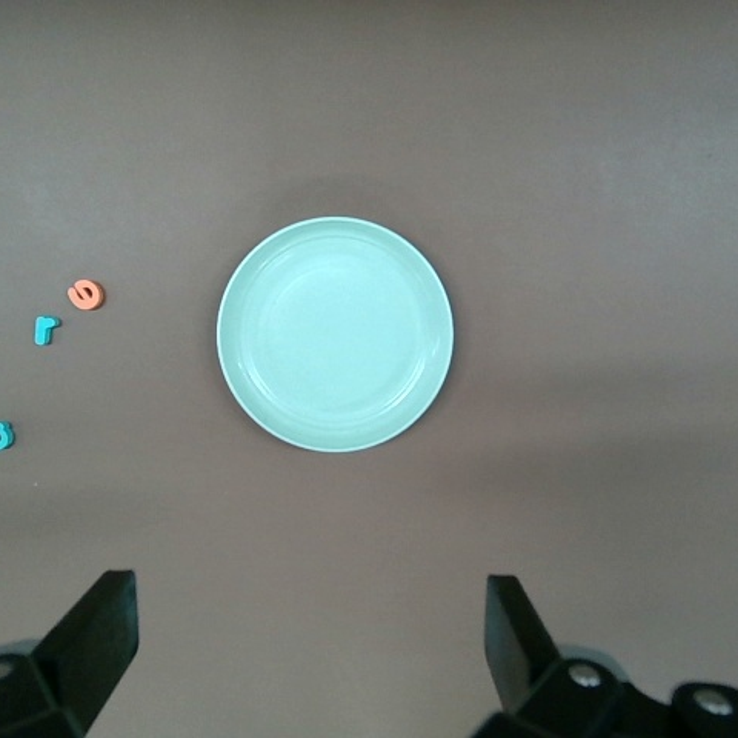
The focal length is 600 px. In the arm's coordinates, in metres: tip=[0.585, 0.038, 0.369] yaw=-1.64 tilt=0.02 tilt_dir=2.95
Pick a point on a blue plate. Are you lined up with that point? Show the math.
Blue plate: pixel (337, 331)
Spot straight below the gripper: (340, 382)
Offset right in the image ≈ -0.002 m
Offset up in the image ≈ 0.045 m
Image right, in the arm's axes = (cos(yaw), sin(yaw)) = (cos(-1.64), sin(-1.64)) = (-0.069, -0.998)
Image up, in the arm's axes = (-sin(yaw), cos(yaw)) = (0.998, -0.069)
Move = offset right · image right + offset up · image up = -0.002 · (-0.069, -0.998) + 0.045 · (0.998, -0.069) = (0.045, -0.001) m
Goal = tip + move = (0.585, 0.038) + (0.045, -0.001) = (0.630, 0.037) m
Distance to move = √(0.045² + (-0.001)²) = 0.045 m
Lined up (within 0.02 m)? 0.045 ≥ 0.02, so no
